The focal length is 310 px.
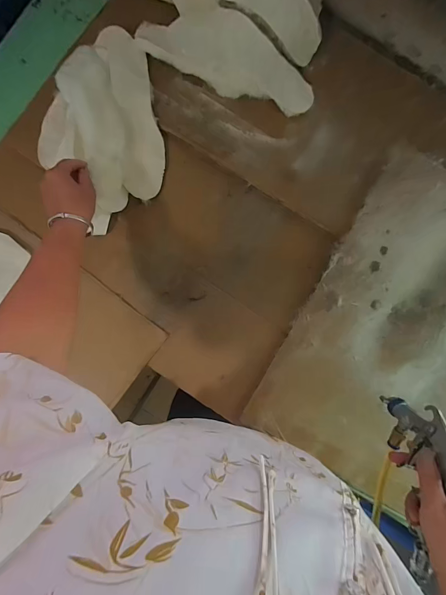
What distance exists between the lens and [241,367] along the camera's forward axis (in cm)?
55.3

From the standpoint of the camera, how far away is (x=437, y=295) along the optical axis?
0.541 metres

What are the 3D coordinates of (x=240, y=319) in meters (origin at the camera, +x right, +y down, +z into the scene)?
(0.032, 0.039, 0.557)

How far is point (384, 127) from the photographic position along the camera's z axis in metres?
0.563

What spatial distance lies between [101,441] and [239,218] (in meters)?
0.425

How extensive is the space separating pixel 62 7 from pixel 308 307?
2.408 ft

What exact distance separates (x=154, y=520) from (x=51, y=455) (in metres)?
0.077

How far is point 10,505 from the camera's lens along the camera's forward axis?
0.545ft

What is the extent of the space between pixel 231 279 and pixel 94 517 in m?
0.417

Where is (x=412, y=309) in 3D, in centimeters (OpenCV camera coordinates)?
(32.9, 2.0, 54.4)

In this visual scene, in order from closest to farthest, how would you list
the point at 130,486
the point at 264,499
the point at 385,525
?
the point at 130,486 < the point at 264,499 < the point at 385,525

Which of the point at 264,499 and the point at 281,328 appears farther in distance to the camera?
the point at 281,328

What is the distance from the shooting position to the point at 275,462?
1.064 ft

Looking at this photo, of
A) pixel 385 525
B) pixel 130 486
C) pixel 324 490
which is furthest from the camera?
pixel 385 525

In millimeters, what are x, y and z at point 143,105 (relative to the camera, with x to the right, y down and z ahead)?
(-142, -342, 548)

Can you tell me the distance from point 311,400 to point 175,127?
0.544 m

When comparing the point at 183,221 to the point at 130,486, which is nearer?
the point at 130,486

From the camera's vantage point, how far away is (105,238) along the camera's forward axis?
0.557 metres

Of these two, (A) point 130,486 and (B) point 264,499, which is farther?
(B) point 264,499

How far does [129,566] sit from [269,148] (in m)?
0.595

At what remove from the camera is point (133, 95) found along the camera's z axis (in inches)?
21.38

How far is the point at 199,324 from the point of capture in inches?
22.20

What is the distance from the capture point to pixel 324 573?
22.5cm
